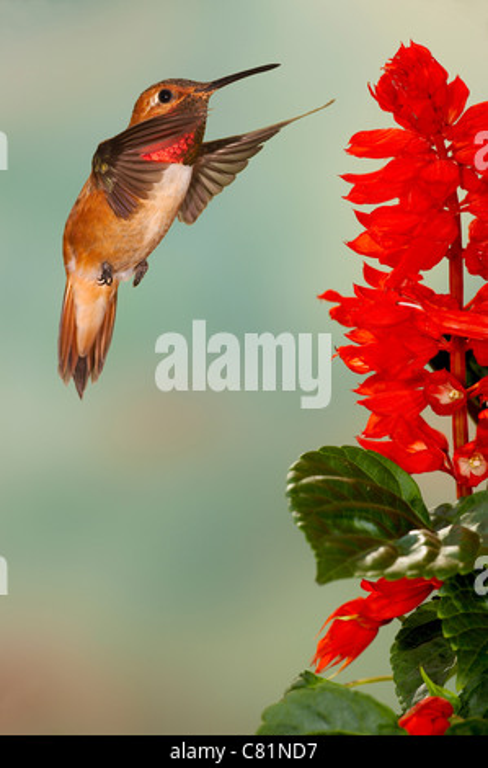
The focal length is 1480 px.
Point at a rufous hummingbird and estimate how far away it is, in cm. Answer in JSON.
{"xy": [141, 208], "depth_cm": 30.2}
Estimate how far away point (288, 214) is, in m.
0.30
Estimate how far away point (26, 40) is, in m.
0.31
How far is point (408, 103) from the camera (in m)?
0.19
